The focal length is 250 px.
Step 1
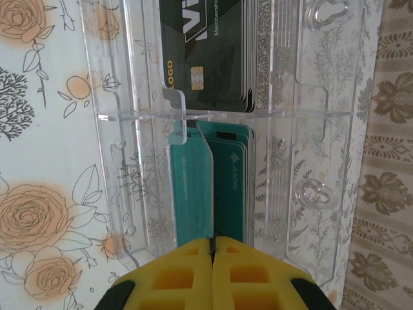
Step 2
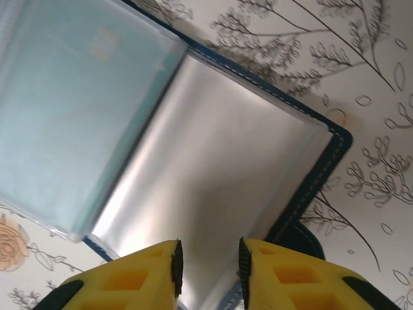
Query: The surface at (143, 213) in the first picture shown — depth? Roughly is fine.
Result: 18 cm
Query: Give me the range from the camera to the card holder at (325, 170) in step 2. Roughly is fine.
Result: 11 cm
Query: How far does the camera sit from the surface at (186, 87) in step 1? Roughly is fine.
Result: 13 cm
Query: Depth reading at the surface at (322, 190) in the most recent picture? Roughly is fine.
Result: 12 cm
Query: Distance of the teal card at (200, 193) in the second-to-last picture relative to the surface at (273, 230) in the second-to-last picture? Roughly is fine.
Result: 17 cm
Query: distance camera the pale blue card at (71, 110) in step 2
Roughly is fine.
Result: 10 cm
